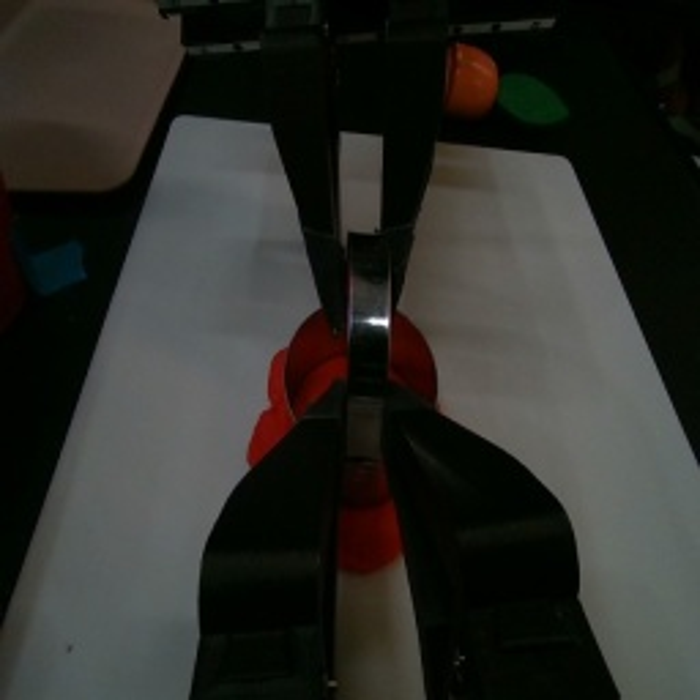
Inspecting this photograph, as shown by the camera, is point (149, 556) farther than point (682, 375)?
No

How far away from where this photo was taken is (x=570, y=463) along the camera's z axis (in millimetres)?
158

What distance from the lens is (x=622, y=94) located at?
281 mm

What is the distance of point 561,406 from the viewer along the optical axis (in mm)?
169

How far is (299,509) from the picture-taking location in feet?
0.269

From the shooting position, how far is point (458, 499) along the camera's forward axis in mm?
83

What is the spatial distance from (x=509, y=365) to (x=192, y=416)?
0.407 ft

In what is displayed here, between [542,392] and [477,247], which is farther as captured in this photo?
[477,247]

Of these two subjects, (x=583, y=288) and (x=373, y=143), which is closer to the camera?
(x=583, y=288)

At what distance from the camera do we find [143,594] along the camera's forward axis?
124 millimetres

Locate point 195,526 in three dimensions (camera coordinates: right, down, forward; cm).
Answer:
(-4.9, 4.0, 13.4)

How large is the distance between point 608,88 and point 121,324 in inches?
12.26

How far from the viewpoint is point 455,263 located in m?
0.196

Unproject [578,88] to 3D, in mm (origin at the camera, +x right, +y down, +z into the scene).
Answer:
(148, -131, 277)

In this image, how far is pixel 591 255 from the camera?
207 millimetres

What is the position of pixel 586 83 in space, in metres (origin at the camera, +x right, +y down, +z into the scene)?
(0.156, -0.136, 0.281)

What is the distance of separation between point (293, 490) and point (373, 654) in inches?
2.36

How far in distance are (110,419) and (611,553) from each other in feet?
0.571

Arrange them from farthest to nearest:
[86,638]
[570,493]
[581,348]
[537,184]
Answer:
[537,184]
[581,348]
[570,493]
[86,638]

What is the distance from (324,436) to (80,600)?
0.080m

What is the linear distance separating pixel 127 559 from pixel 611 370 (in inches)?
7.41

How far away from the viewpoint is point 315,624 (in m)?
0.070

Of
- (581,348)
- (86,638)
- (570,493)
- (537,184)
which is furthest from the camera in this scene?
(537,184)
